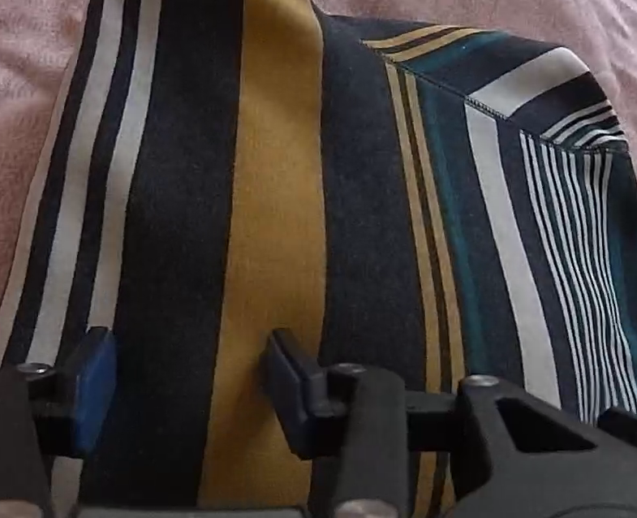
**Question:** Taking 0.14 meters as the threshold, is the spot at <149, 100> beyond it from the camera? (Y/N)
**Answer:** Y

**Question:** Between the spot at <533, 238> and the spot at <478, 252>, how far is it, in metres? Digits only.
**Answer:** 0.038

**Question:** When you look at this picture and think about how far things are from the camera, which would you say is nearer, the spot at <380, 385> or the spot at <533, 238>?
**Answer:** spot at <380, 385>

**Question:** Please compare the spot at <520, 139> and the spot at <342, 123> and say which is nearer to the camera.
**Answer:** spot at <342, 123>

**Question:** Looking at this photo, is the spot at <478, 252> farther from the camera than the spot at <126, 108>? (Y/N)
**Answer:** Y

